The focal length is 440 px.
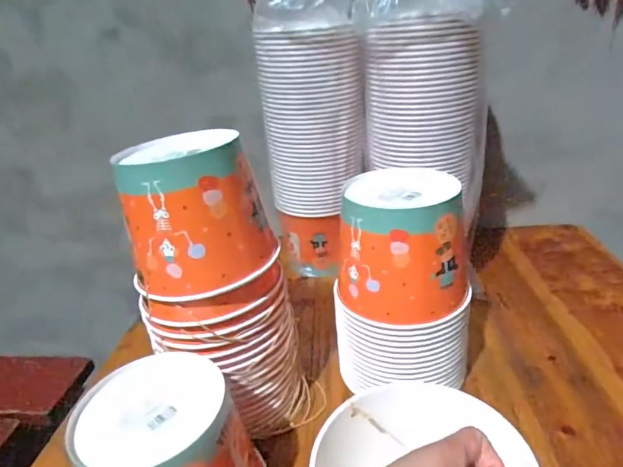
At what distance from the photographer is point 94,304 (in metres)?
1.26

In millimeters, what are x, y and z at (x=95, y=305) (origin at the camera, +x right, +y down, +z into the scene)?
(-622, 207, 1258)

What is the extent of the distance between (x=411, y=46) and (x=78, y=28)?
65.8cm

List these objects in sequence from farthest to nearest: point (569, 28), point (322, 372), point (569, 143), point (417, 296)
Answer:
1. point (569, 143)
2. point (569, 28)
3. point (322, 372)
4. point (417, 296)

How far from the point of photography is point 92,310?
125.5 centimetres

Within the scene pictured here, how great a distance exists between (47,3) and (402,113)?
27.88 inches

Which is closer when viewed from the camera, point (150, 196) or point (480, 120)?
point (150, 196)

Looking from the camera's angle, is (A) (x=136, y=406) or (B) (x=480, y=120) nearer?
(A) (x=136, y=406)

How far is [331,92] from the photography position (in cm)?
67.0

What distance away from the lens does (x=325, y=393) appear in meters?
0.57

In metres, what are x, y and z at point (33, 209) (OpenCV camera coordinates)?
(-0.692, -0.059, 1.091)

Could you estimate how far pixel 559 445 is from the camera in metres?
0.47

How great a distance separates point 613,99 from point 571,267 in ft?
1.13

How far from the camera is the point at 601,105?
2.752ft

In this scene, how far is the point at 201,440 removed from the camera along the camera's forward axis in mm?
346

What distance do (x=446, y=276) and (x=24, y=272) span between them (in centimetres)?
115.4

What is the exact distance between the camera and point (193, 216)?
408 mm

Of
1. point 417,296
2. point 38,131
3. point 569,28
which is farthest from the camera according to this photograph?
point 38,131

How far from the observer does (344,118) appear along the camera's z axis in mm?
690

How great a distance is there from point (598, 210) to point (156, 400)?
94.2 centimetres

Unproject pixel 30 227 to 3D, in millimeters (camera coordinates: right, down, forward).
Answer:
(-721, -15, 1125)

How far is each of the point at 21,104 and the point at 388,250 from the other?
0.92 meters

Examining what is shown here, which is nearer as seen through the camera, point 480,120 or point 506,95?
point 480,120
